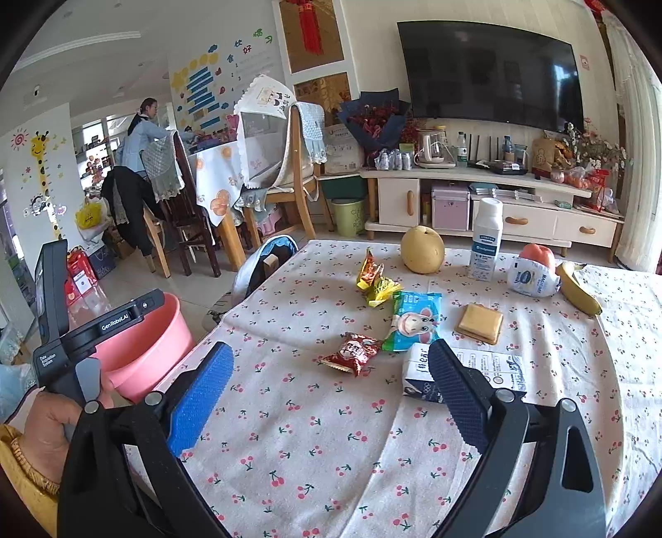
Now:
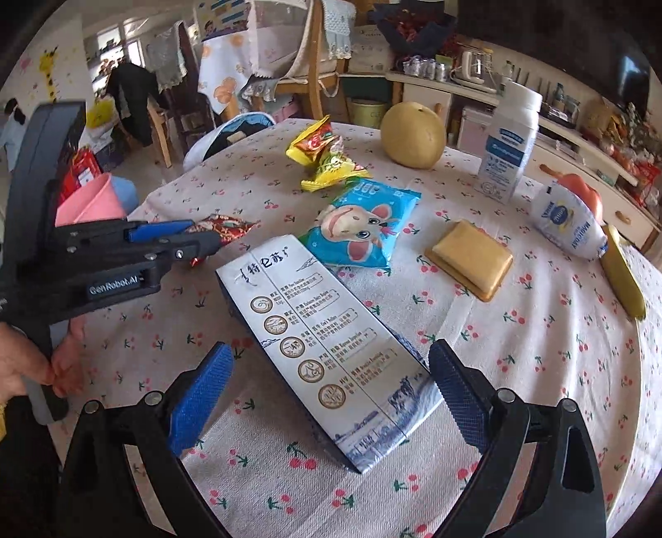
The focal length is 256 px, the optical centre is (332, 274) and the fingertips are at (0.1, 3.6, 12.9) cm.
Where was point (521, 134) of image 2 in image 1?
[493, 235]
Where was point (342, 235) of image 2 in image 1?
[413, 332]
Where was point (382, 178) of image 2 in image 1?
[411, 287]
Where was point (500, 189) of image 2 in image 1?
[485, 273]
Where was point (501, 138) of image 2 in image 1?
[481, 241]
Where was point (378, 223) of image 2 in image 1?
[428, 320]
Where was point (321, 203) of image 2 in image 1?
[382, 314]
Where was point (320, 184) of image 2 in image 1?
[379, 301]
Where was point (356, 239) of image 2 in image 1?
[422, 332]
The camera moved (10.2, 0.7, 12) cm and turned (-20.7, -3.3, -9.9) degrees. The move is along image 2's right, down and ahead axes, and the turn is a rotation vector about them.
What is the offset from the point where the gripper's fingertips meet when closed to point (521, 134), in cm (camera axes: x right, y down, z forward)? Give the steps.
Match in image 1: (493, 235)
Lens distortion: too large to triangulate
Depth ≈ 16.5 cm
Right of the camera ≈ 18.1 cm
Down from the camera ≈ -13.3 cm
From the fingertips = (right, down, depth) - fingertips = (18.1, -13.3, 16.5) - (0.1, 3.6, 12.9) = (18.0, -16.9, 3.6) cm
Between the fingers? no
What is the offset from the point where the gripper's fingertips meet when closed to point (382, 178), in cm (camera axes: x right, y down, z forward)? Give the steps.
Match in image 1: (411, 287)
Lens distortion: small
Corrected for the turn = (411, 287) rotated by (20.7, 3.3, 9.9) degrees = (436, 208)
Disparity in x = 436 - 382 = 54 px
Pixels from centre = 436 - 332 = 104 px
Depth = (focal length * move right - pixels from centre * move ahead) / disparity = (256 * 10.2 - 104 * 12) / 54 = (2611.2 - 1248) / 54 = 1363.2 / 54 = 25.2 cm
Right of the camera ≈ 5.3 cm
Down from the camera ≈ -10.0 cm
From the fingertips = (right, down, depth) - fingertips = (5.3, -10.0, 25.2) - (0.1, 3.6, 12.9) = (5.2, -13.6, 12.3) cm
Between the fingers? no
